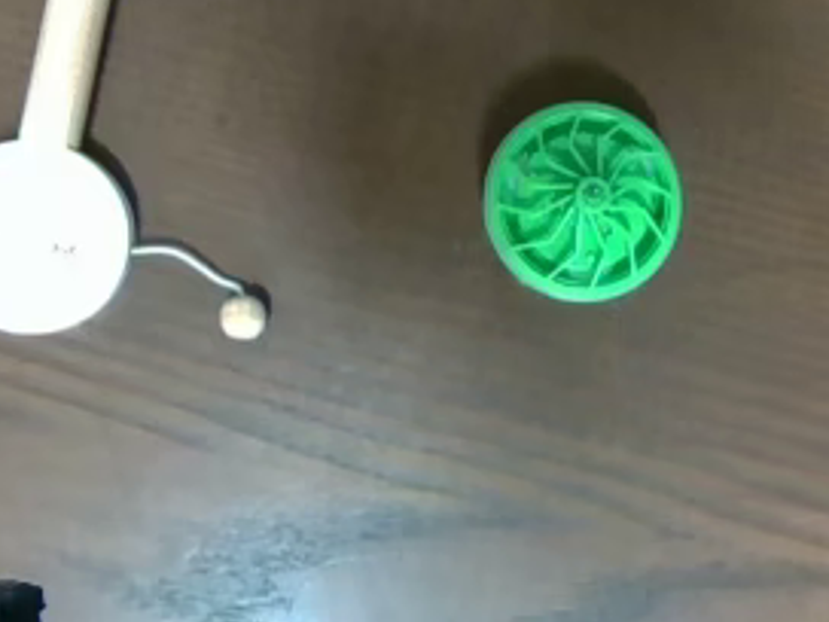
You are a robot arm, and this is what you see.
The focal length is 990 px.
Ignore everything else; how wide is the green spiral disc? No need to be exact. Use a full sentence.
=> Measured across, the green spiral disc comes to 5 centimetres.
